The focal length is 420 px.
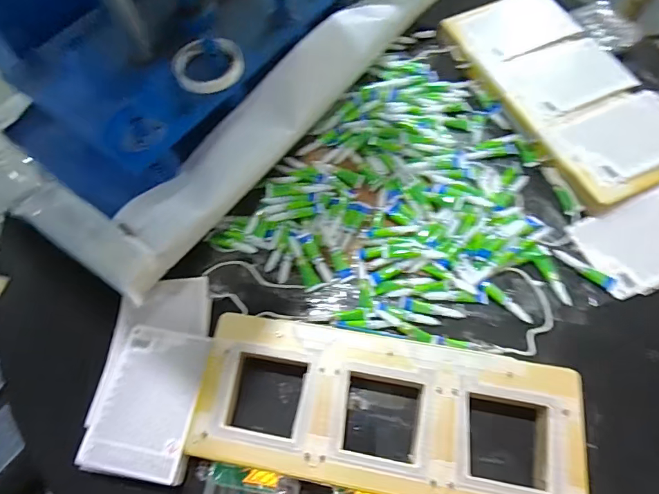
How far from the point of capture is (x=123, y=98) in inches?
20.77

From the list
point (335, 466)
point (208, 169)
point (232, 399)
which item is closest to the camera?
point (335, 466)

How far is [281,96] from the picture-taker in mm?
608

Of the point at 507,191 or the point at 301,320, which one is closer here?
the point at 301,320

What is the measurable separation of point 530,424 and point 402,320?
184 mm

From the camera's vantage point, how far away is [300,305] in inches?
22.58

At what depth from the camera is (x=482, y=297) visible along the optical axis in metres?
0.57

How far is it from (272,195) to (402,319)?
256 millimetres

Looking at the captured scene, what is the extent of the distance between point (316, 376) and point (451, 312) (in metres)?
0.20

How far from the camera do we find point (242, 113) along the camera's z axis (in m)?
0.60

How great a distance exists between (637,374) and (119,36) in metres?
0.76

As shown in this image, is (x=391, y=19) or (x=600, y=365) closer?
(x=600, y=365)

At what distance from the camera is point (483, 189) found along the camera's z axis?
0.62 meters

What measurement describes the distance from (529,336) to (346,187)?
32.1 cm

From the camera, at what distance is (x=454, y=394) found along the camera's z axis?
484mm

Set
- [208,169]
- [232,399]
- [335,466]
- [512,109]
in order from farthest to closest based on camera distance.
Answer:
[512,109] → [208,169] → [232,399] → [335,466]

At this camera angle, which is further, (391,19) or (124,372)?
(391,19)

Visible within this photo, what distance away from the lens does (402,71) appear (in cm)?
73.7

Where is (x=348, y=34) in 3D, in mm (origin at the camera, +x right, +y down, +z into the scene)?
(28, -314, 637)

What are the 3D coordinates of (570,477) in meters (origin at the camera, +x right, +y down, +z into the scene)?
(0.248, 0.239, 0.445)

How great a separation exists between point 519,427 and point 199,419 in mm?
369

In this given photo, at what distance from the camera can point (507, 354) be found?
0.52 metres

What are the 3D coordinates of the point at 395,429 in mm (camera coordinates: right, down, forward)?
(78, 217, 503)
